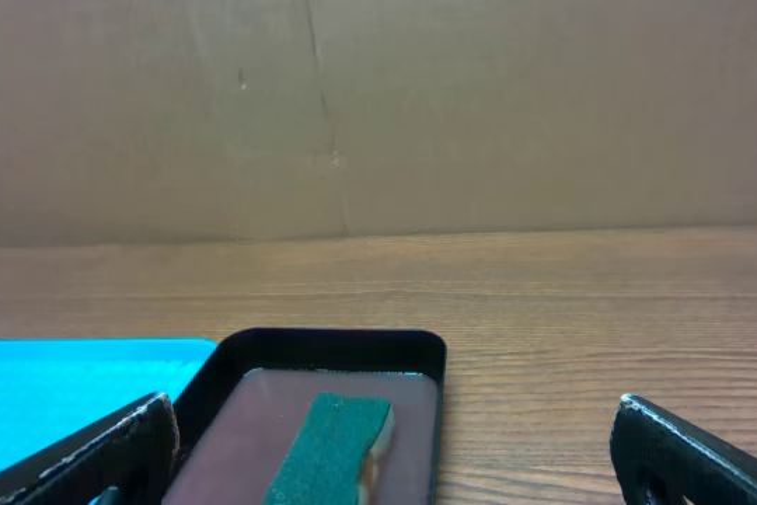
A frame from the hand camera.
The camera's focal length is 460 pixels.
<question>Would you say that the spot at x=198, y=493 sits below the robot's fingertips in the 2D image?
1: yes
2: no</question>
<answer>1</answer>
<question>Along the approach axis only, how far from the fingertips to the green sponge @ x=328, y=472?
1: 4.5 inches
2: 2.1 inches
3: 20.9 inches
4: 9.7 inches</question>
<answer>1</answer>
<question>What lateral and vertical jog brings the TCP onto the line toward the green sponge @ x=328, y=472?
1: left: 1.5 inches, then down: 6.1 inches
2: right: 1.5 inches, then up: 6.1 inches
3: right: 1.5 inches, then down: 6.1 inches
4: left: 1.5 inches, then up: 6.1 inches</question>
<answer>1</answer>
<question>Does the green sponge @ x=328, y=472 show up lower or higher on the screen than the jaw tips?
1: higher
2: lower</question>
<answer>2</answer>
